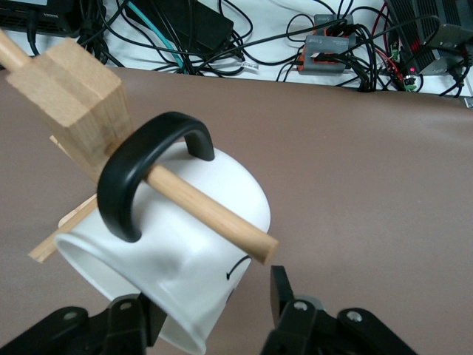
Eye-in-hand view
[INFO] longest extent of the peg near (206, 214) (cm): 5.7
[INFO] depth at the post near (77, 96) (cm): 9.5
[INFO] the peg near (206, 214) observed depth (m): 0.106
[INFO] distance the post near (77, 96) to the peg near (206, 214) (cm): 5.9
